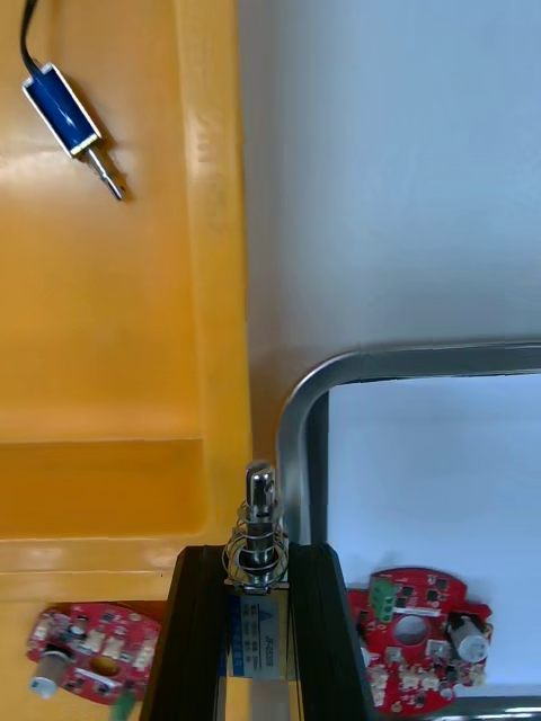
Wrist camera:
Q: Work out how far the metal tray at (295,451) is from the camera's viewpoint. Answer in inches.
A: ~7.5 inches
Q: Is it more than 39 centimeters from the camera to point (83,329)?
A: nope
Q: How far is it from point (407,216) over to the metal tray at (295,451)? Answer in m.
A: ~0.113 meters
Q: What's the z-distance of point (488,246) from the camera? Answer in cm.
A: ~19.7 centimeters
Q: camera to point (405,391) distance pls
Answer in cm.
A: ~21.2 centimeters
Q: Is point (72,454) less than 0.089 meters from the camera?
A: nope
